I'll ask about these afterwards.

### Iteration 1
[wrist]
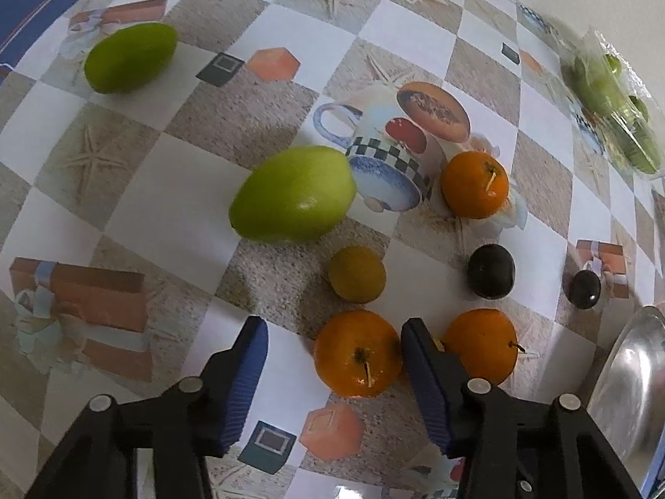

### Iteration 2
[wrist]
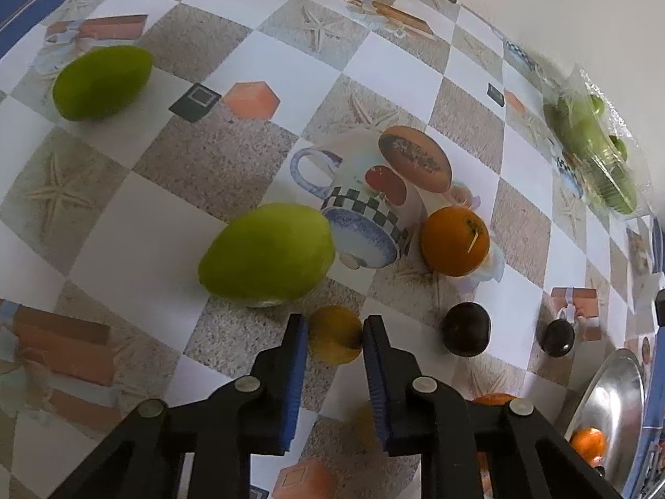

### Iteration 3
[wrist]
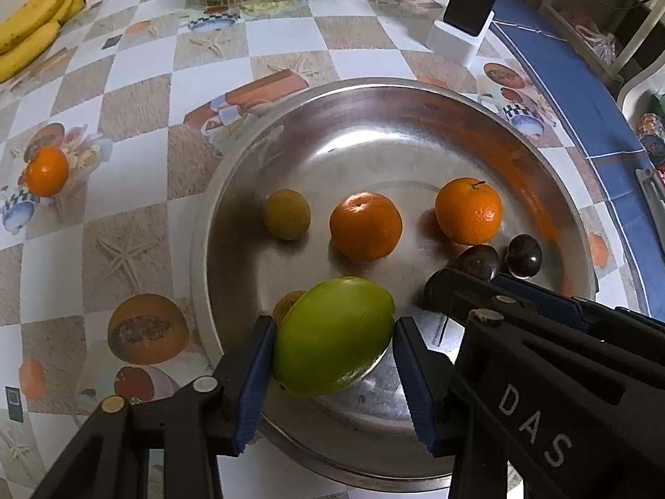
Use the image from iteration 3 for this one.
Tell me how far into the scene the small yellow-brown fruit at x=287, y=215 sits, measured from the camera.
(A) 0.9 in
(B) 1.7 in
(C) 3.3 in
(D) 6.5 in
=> D
